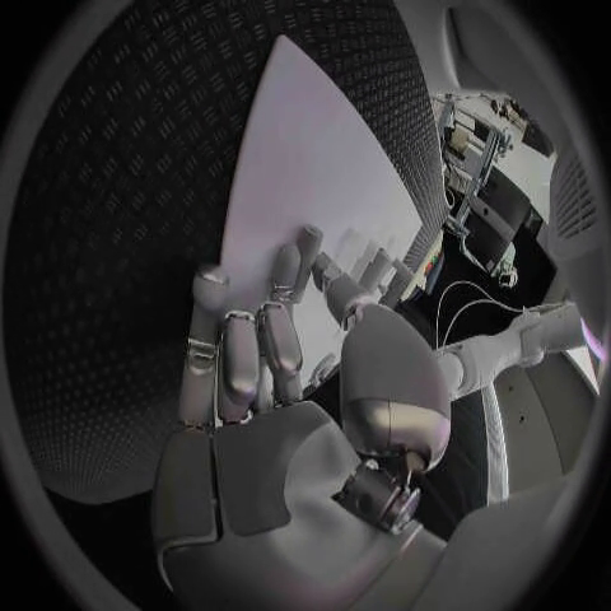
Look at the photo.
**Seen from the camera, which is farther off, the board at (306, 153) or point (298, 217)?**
point (298, 217)

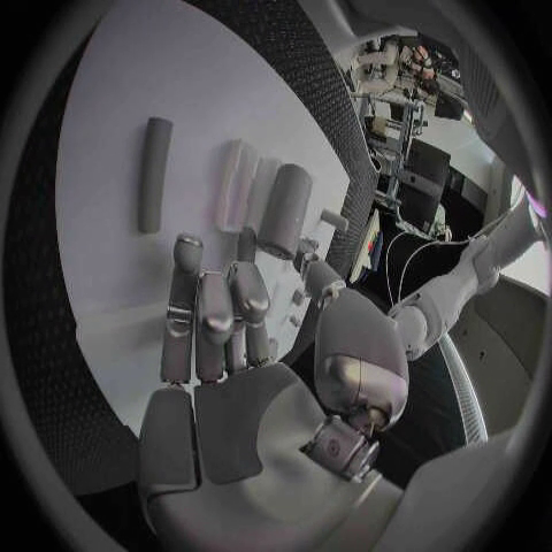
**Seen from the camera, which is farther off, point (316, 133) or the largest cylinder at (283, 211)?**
point (316, 133)

